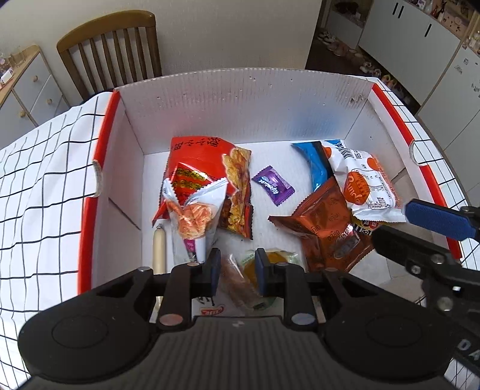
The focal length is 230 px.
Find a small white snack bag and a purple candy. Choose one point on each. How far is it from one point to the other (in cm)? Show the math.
Small white snack bag: at (192, 210), depth ≈ 16.2 cm
Purple candy: at (273, 185), depth ≈ 24.5 cm
Gap in the image plane ≈ 7.6 cm
Depth gap = 24.5 − 16.2 = 8.3 cm
Straight-line distance = √(gap in the image plane² + depth gap²) = √(7.6² + 8.3²) = 11.3 cm
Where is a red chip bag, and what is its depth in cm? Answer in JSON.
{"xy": [207, 168], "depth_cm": 19.5}
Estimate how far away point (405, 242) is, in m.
0.091
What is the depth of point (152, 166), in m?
0.254
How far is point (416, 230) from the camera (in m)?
0.165
